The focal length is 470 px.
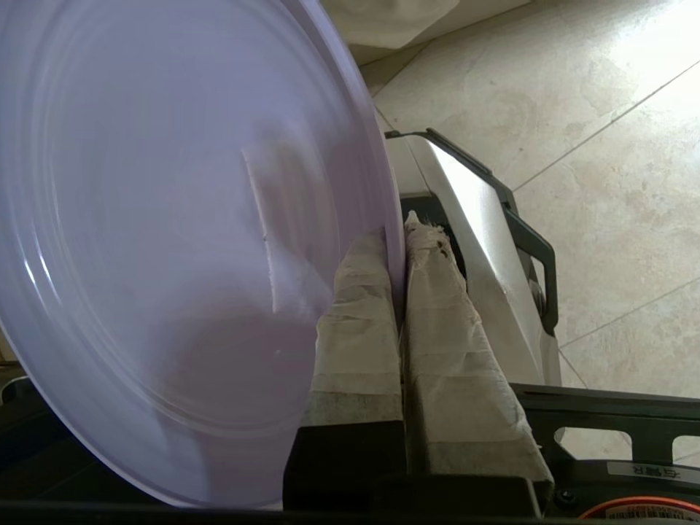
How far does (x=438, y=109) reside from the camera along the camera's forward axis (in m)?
0.932

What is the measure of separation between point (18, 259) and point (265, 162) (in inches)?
4.43

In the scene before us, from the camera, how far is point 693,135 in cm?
78.5

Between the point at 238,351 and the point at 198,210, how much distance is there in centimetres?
5.8

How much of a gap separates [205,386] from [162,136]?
10.0 centimetres

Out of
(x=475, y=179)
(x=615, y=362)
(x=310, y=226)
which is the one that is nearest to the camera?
(x=310, y=226)

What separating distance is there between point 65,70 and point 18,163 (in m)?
0.042

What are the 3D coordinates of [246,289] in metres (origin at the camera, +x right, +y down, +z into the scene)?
(-0.040, 0.011, 0.184)

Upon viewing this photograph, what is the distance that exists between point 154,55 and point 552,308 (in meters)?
0.730

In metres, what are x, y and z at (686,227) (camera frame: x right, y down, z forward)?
(0.607, -0.064, 0.828)

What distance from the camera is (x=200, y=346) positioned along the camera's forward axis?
0.194 meters

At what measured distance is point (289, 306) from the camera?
0.176m

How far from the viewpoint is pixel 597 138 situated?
2.760 ft

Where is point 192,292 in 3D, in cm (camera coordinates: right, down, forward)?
(-6.4, 1.2, 19.3)

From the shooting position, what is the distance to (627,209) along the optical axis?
0.857m

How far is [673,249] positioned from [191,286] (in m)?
0.929

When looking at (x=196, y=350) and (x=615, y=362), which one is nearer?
(x=196, y=350)

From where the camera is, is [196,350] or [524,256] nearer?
[196,350]

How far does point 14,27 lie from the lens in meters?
0.154

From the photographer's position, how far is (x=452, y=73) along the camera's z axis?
0.901 metres

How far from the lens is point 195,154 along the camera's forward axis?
0.174 metres

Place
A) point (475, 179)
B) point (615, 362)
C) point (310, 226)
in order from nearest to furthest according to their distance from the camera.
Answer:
point (310, 226) → point (475, 179) → point (615, 362)

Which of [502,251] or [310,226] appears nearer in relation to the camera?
[310,226]
